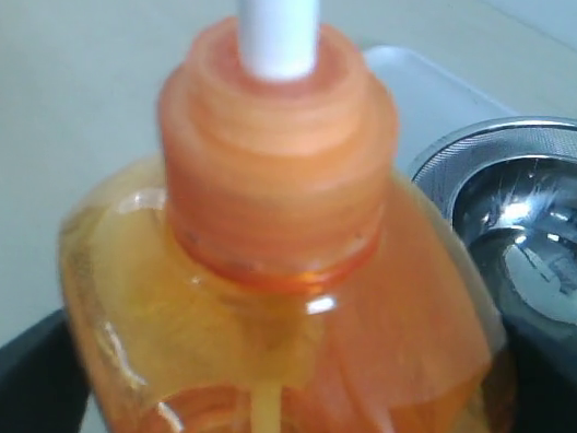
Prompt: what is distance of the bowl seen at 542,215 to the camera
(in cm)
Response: 31.7

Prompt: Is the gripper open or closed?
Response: The gripper is open, with its dark fingers spread wide apart.

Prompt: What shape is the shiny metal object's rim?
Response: round

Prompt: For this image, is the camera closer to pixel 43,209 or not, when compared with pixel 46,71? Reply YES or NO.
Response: YES.

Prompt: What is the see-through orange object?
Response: a pump bottle

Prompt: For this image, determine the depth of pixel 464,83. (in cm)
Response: 49.1

